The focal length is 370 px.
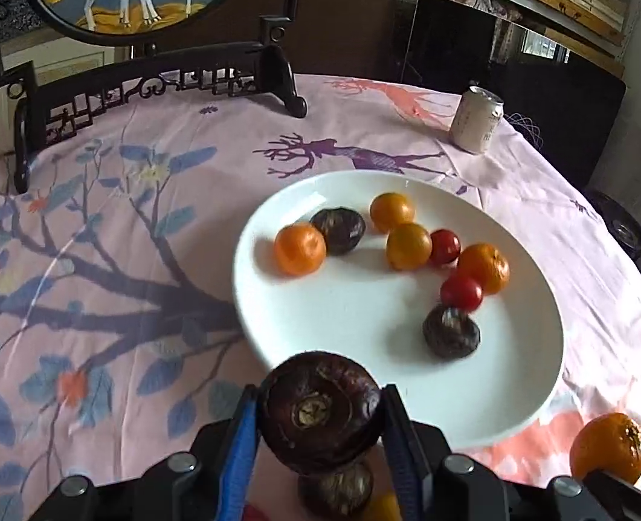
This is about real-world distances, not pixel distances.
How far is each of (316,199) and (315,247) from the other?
64 mm

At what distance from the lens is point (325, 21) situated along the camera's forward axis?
0.98 meters

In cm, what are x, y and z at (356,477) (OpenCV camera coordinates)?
(1.9, 11.1, 16.8)

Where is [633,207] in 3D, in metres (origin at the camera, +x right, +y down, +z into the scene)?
(1.330, -0.269, 1.158)

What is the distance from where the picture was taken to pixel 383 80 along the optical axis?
3.665ft

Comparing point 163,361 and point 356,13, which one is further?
point 356,13

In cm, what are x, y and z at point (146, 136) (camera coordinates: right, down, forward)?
(-21.0, -15.6, 40.1)

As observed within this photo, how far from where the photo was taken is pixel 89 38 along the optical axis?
0.31m

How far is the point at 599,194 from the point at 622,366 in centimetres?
136.5

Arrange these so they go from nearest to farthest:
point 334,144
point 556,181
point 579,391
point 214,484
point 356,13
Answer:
point 214,484 < point 579,391 < point 334,144 < point 556,181 < point 356,13

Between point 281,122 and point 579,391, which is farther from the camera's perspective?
point 281,122

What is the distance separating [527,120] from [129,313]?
4.517ft

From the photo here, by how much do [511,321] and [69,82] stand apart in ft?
1.77

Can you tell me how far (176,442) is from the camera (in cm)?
18.3

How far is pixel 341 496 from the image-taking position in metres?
0.16

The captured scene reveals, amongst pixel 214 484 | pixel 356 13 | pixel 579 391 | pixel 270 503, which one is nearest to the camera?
pixel 214 484

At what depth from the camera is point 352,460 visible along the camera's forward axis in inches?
3.96

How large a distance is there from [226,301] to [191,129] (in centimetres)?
27.1

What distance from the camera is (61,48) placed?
829mm

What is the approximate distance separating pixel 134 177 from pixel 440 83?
106.5 centimetres

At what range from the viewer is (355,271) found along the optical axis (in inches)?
11.30

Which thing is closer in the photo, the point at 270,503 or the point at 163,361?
the point at 270,503

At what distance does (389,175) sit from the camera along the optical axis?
1.128ft
